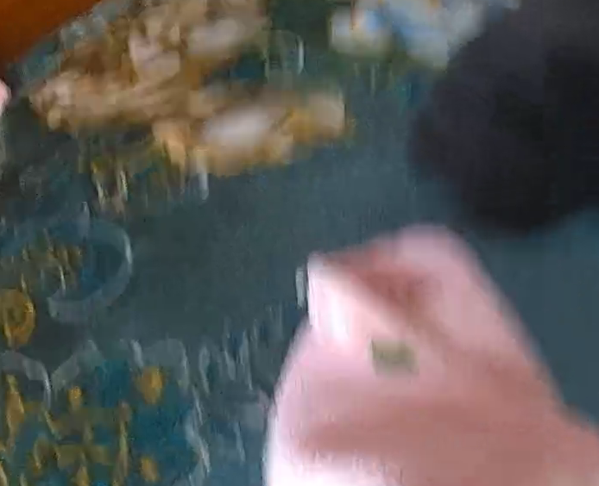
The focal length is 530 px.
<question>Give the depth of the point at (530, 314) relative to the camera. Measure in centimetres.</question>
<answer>Somewhere near 22.8 cm.</answer>
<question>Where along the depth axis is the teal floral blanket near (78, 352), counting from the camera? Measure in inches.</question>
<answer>Somewhere near 9.8 in.</answer>
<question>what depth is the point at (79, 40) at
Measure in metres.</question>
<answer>Looks like 0.512 m.</answer>
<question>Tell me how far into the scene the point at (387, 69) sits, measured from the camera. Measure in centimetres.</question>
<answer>The camera is 38.8 cm from the point at (387, 69).</answer>
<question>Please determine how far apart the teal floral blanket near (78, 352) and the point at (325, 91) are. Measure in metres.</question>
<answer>Estimated: 0.238 m.</answer>
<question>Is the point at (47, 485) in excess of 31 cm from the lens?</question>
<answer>No</answer>
